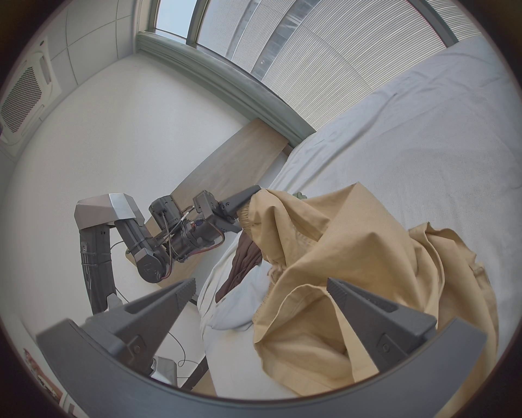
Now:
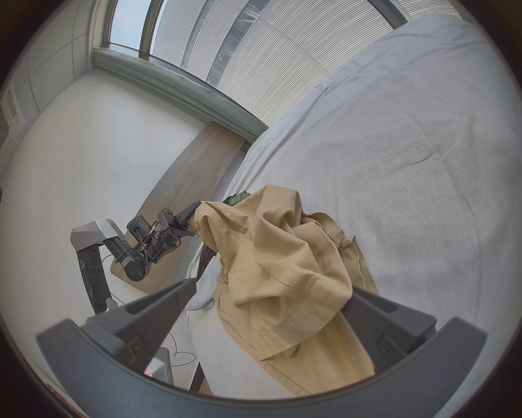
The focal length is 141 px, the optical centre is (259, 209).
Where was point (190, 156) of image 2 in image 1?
[231, 149]
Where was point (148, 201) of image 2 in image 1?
[180, 188]
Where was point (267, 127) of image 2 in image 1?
[314, 131]
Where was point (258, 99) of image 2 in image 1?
[309, 100]
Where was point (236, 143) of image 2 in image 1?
[280, 143]
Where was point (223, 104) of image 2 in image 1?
[272, 101]
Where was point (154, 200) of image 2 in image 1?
[187, 188]
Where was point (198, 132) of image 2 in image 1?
[240, 127]
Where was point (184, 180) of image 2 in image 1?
[221, 173]
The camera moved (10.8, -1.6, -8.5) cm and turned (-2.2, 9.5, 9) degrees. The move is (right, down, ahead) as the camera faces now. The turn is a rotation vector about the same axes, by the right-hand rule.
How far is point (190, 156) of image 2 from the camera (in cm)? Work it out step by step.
In image 1: (231, 149)
Lens distortion: too large to triangulate
Depth by eye ≈ 102.5 cm
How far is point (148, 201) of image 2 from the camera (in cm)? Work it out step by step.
In image 1: (180, 188)
Lens distortion: too large to triangulate
Depth by eye ≈ 80.2 cm
